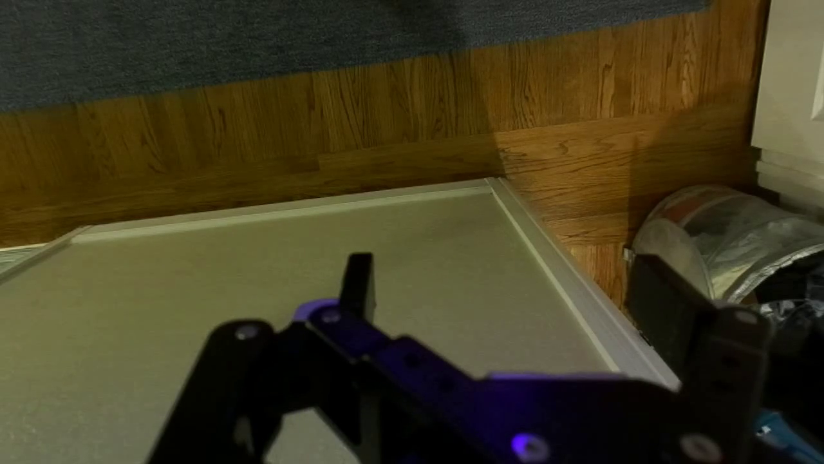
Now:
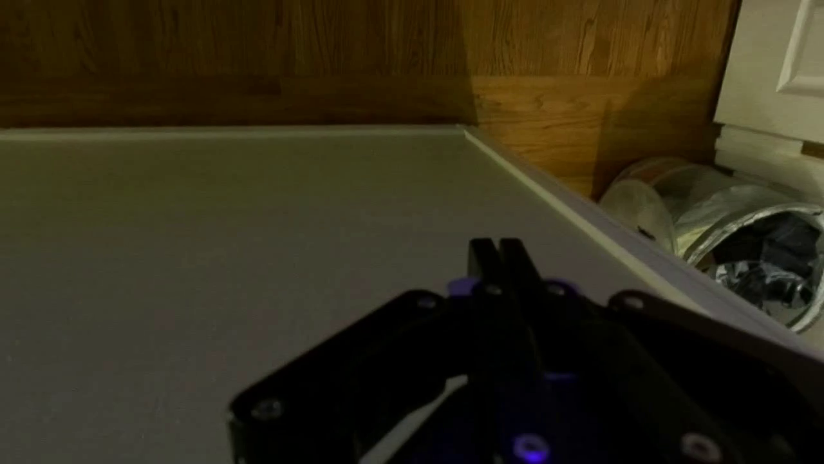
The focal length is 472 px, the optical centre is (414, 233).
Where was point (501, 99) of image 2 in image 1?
[526, 150]
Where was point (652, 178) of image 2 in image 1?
[686, 213]
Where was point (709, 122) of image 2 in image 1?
[746, 147]
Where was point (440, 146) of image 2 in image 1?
[466, 215]
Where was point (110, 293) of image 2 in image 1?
hidden
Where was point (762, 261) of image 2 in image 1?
[808, 299]
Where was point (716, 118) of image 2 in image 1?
[753, 143]
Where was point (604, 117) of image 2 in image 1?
[633, 154]
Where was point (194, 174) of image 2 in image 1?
[247, 276]
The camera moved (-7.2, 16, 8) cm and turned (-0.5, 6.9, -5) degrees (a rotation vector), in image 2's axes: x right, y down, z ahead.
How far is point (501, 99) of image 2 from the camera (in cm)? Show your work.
Match in image 1: (526, 150)
Lens distortion: small
Without the rotation = (526, 150) rotated by (0.5, -6.9, 5) degrees = (474, 155)
Disparity in y = 155 − 99 = 56 px
Pixels from centre = 155 − 233 = -78 px
Depth = (focal length × move down − pixels from centre × move ahead) / disparity = (472 × 16 − (-78) × 8) / 56 = (7552 − (-624)) / 56 = 8176 / 56 = 146.0 cm
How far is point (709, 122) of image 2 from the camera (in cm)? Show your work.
Match in image 1: (746, 147)
Lens distortion: small
Without the rotation = (746, 147) rotated by (0.5, -6.9, 5) degrees = (673, 174)
Disparity in y = 174 − 122 = 52 px
Pixels from centre = 174 − 233 = -59 px
Depth = (focal length × move down − pixels from centre × move ahead) / disparity = (472 × 16 − (-59) × 8) / 52 = (7552 − (-472)) / 52 = 8024 / 52 = 154.3 cm
